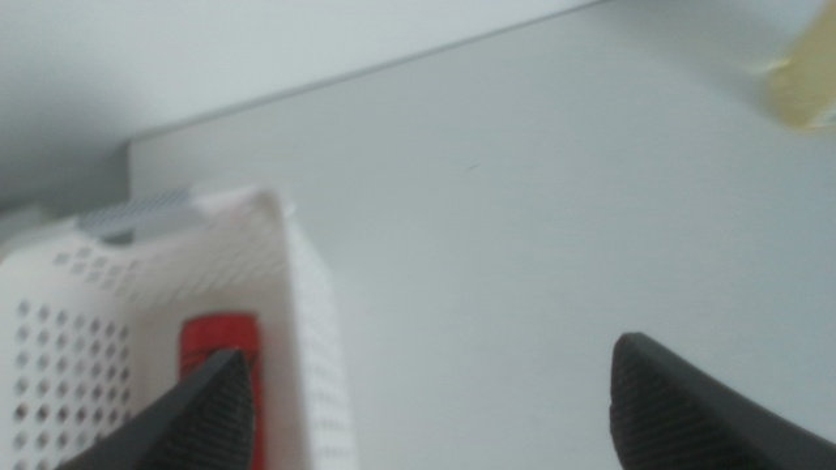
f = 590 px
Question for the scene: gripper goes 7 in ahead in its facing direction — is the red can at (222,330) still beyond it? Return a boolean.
true
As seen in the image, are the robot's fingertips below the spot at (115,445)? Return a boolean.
false
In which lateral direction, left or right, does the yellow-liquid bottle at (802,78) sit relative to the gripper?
right
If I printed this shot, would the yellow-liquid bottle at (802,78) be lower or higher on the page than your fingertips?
higher
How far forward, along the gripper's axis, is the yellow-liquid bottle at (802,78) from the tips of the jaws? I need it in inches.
13.8 in
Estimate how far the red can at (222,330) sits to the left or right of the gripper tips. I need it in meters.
left by 0.145 m
